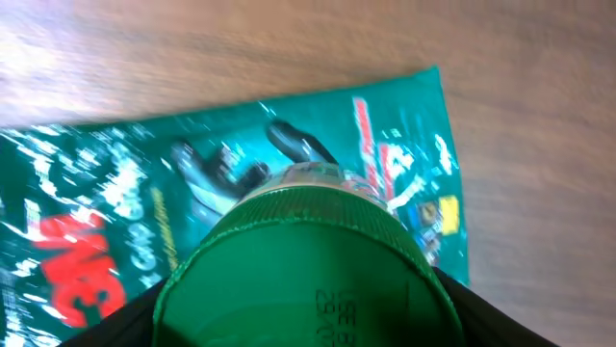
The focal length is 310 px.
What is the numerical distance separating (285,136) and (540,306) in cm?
23.0

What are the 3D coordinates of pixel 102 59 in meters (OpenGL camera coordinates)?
(-0.110, 0.061, -0.164)

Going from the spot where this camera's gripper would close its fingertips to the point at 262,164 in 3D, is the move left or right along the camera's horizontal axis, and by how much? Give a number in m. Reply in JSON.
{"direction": "left", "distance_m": 0.025}

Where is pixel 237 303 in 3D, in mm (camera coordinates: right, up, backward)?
(-15, -27, -64)

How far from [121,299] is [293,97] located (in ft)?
0.452

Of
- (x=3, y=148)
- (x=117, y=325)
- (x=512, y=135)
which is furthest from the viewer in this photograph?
(x=512, y=135)

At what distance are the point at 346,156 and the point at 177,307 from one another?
12.5 cm

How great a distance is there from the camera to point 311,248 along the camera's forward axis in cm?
6.3

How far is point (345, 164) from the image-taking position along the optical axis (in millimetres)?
174

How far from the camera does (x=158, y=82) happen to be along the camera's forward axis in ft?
0.558

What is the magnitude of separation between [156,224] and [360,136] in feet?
0.386

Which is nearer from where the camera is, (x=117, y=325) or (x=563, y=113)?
(x=117, y=325)

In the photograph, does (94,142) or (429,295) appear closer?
(429,295)

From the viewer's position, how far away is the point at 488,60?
212mm

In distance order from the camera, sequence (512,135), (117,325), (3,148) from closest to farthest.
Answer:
(117,325)
(3,148)
(512,135)

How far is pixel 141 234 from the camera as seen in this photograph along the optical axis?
15.9 centimetres

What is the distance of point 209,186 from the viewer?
0.165m

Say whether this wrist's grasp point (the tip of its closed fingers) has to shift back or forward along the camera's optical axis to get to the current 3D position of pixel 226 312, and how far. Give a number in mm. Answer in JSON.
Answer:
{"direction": "back", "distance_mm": 30}

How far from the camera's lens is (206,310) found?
6.5cm

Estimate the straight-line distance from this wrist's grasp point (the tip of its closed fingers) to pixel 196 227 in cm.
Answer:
9.1

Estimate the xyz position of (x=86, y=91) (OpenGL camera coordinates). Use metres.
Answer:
(-0.118, 0.044, -0.163)

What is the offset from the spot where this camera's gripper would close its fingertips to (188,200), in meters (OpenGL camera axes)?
(-0.062, 0.020, -0.068)

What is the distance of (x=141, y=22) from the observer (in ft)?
0.548

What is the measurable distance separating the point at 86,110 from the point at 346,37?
15.2cm

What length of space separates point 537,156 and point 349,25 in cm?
16.5

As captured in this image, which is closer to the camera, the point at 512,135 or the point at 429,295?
the point at 429,295

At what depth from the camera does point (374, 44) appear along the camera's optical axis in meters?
0.195
